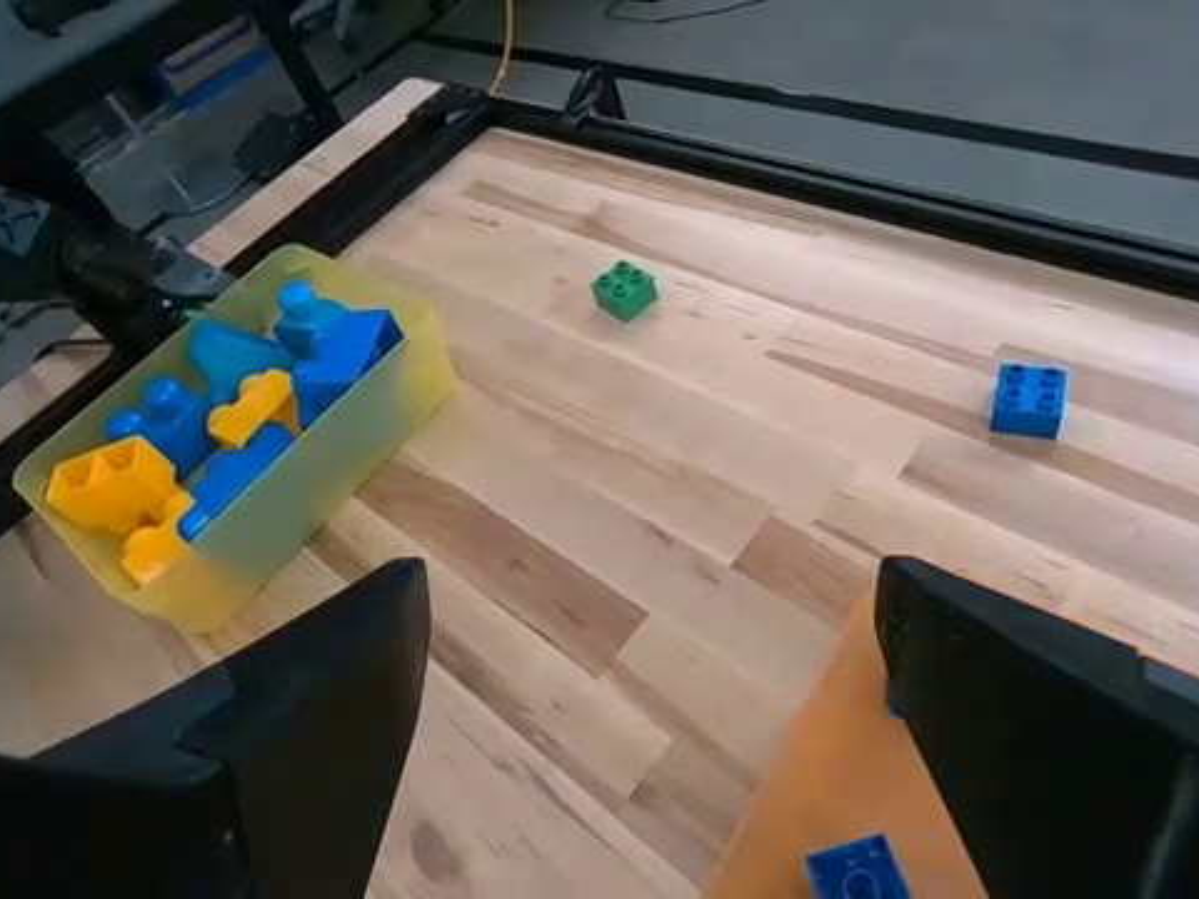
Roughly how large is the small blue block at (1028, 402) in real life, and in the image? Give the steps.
True size ≈ 3.8 cm
Edge pixels: (1025, 436), (1033, 366)
Apparent size = √((1033 − 1025)² + (436 − 366)²) = 70 px
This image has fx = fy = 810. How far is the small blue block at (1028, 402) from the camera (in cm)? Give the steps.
Distance from the camera = focal length × true size / apparent size = 810 × 3.8 / 70 = 44.0 cm
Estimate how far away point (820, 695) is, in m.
0.374
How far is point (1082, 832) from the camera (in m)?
0.069
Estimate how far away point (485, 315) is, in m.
0.612
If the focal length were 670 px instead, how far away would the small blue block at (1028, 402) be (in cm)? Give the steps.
Distance from the camera = focal length × true size / apparent size = 670 × 3.8 / 70 = 36.4 cm
